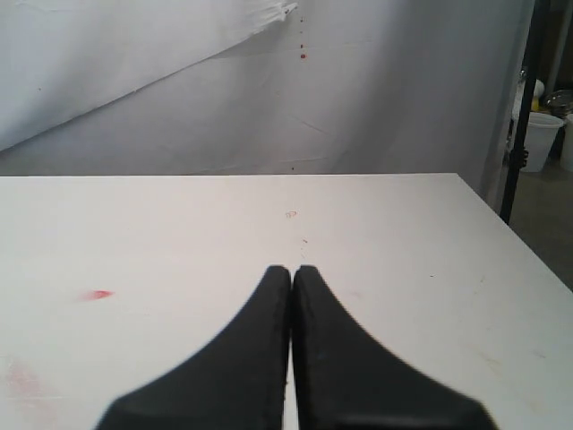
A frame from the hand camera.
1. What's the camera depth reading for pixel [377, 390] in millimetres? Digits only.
61
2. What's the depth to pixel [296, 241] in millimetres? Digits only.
533
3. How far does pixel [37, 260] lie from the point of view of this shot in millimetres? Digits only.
490
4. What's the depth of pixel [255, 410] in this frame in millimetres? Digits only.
53
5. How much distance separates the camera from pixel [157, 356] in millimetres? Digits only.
370
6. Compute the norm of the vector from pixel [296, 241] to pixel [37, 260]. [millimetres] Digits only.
291
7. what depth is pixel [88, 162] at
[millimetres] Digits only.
975
